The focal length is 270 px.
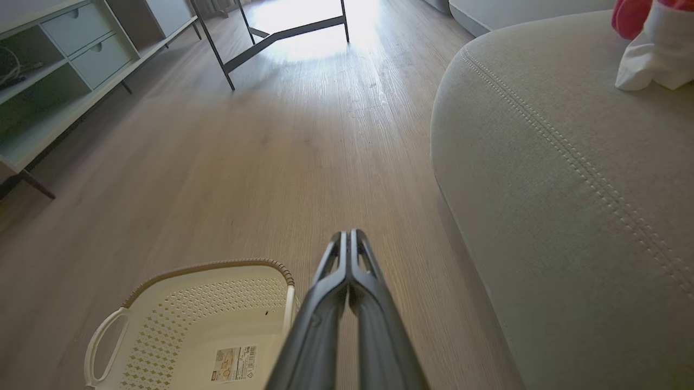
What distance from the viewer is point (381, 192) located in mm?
683

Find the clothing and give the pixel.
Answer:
(654, 45)

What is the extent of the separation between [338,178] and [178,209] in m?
0.488

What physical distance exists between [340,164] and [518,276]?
1.851 ft

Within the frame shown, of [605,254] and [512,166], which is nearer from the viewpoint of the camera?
[605,254]

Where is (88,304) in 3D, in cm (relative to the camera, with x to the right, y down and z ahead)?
(-62.1, 26.8, 61.9)

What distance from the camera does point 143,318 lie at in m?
0.412

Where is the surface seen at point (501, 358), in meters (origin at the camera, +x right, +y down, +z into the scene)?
(0.238, 0.255, 0.404)

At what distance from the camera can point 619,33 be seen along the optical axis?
0.256m

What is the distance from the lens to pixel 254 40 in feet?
5.766

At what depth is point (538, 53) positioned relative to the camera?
0.313m

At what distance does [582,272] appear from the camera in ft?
0.662

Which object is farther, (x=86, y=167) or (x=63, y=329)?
(x=86, y=167)

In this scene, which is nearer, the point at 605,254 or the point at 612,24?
the point at 605,254

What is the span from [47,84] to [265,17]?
1564mm

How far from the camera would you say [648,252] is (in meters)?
0.162

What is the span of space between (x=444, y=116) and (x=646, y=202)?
30.4 centimetres

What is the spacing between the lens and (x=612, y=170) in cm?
19.6
